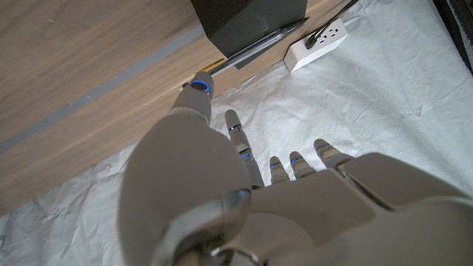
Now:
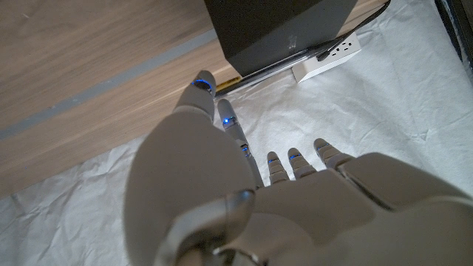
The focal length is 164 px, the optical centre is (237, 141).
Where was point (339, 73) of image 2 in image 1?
[330, 60]
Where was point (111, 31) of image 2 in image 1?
[116, 30]
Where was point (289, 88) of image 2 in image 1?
[282, 78]
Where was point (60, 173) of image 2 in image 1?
[76, 175]
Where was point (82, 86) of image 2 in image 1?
[94, 83]
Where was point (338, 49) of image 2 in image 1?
[325, 36]
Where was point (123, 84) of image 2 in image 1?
[128, 80]
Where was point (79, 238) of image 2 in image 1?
[96, 235]
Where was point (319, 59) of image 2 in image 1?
[308, 47]
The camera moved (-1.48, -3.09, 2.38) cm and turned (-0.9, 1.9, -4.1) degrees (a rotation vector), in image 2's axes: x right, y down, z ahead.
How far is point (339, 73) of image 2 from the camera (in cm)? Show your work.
Same point in image 1: (330, 60)
Lens distortion: small, but non-square pixels can throw off triangulation
Depth ≈ 44.5 cm
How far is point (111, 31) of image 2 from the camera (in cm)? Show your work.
Same point in image 1: (116, 30)
Lens distortion: small, but non-square pixels can throw off triangulation
Depth ≈ 13.8 cm
